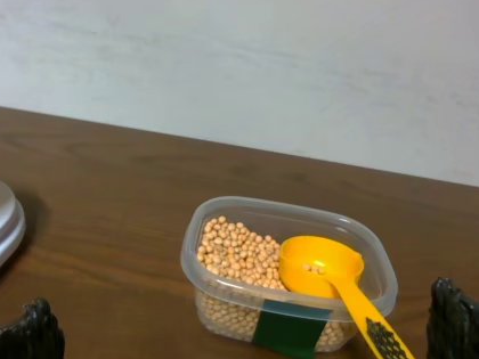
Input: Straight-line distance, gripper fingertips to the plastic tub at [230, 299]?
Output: 15.2 centimeters
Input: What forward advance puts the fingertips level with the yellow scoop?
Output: 18.9 centimeters
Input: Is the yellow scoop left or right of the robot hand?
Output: Right
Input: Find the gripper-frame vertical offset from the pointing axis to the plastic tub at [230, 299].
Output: 9.0 centimeters down
